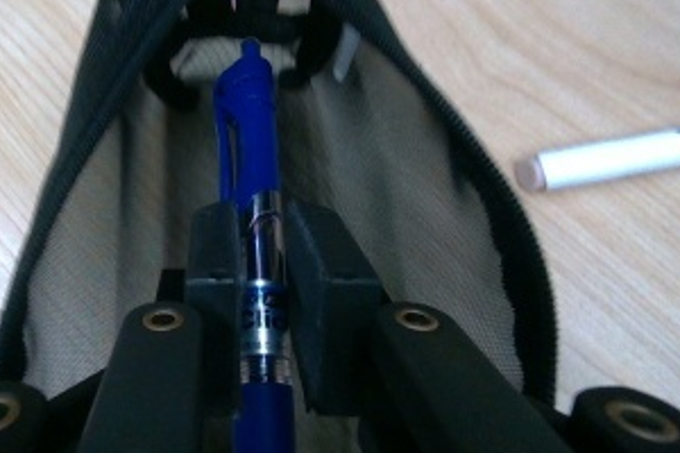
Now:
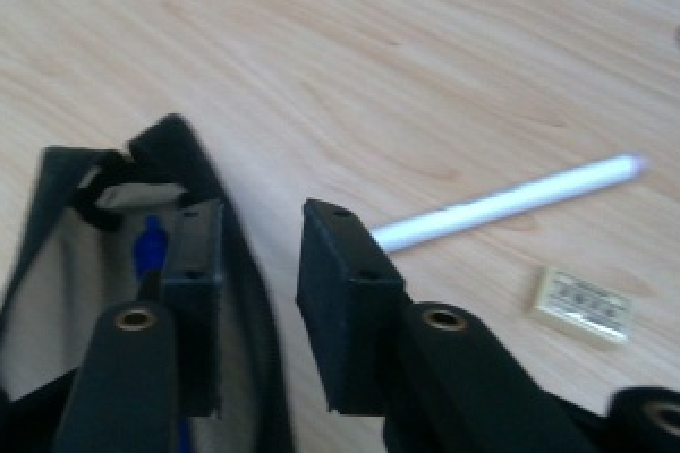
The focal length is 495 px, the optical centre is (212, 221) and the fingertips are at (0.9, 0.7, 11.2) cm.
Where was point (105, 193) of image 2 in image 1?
[184, 50]
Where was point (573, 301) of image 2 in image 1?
out of view
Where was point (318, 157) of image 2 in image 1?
[483, 35]
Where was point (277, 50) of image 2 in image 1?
out of view
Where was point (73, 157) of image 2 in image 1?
out of view
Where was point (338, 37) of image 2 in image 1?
out of view
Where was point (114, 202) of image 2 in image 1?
[191, 65]
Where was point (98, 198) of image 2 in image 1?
[175, 56]
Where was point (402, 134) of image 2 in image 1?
[611, 15]
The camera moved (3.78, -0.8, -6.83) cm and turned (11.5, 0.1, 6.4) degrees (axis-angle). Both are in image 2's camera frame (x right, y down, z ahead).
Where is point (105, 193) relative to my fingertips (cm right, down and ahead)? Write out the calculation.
Match in image 1: (184, 50)
Lens distortion: small
With the camera's turn undone = (184, 50) rotated by (-11.5, -0.1, -6.4) degrees = (172, 159)
Disparity in x = 172 − 105 = 67 px
Pixels from centre = 172 − 212 = -40 px
Depth = (focal length × move right − pixels from centre × move ahead) / disparity = (495 × 3.78 − (-40) × (-6.83)) / 67 = (1871.1 − 273.2) / 67 = 1597.9 / 67 = 23.8 cm
Right of the camera = (x − centre x) × depth / focal length = (105 − 212) × 23.8 / 495 = -5.1 cm
Down from the camera = (y − centre y) × depth / focal length = (193 − 221) × 23.8 / 495 = -1.3 cm
From the fingertips = (right, down, depth) − fingertips = (-5.1, -1.3, 23.8) − (0.9, 0.7, 11.2) = (-6.0, -2.0, 12.6) cm
Is that point where the fingertips would close? no
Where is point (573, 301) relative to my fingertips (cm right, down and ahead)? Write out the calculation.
Match in image 1: out of view, so can't triangulate
Depth by eye ≈ 20.0 cm
Right of the camera ≈ 14.8 cm
Down from the camera ≈ 3.3 cm
From the fingertips = (right, down, depth) − fingertips = (14.8, 3.3, 20.0) − (0.9, 0.7, 11.2) = (13.9, 2.6, 8.8) cm
Is that point where the fingertips would close? no
